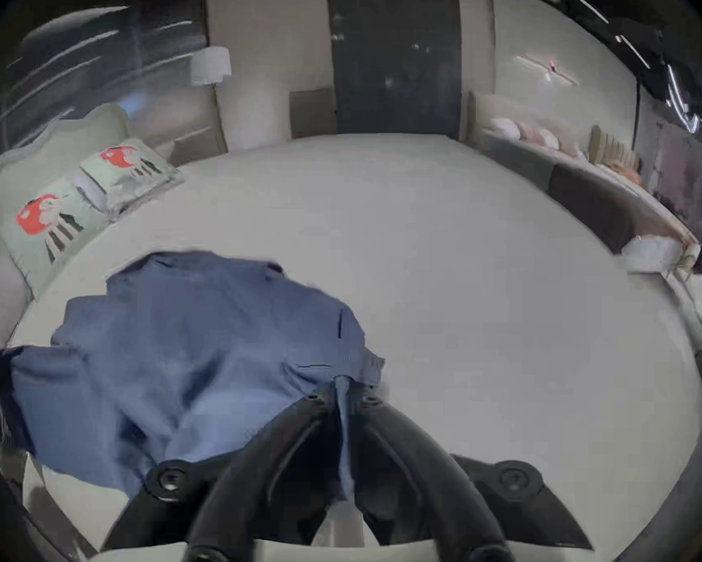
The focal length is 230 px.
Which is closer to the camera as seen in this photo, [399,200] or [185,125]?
[399,200]

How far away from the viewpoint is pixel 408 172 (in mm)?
509

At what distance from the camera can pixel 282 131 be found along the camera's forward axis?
220.1 centimetres

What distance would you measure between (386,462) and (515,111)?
10.643 feet

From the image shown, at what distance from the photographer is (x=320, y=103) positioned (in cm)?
152.1

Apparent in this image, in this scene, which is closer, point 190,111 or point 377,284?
point 377,284

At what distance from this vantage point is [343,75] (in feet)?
6.127

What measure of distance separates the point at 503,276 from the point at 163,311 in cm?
37.7

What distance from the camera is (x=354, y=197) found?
398 millimetres

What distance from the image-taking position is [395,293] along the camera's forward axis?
0.226 metres

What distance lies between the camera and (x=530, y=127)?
168.0cm

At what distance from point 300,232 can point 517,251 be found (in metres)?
0.306

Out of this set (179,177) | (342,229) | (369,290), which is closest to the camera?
(369,290)

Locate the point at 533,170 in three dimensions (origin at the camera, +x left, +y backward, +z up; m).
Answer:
(-1.391, -1.313, 0.844)

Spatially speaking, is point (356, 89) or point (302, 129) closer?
point (302, 129)

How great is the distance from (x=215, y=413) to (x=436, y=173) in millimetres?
604

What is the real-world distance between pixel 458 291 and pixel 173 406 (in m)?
0.268

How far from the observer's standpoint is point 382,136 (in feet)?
3.135

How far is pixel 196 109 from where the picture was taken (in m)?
1.594

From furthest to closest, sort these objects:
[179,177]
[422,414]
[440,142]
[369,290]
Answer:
[440,142] → [179,177] → [369,290] → [422,414]

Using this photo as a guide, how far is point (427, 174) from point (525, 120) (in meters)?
2.760

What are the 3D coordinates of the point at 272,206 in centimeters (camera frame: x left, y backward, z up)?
(14.0, -39.3, 13.3)

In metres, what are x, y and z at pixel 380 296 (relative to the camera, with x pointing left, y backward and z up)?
(-0.028, -0.224, -0.015)
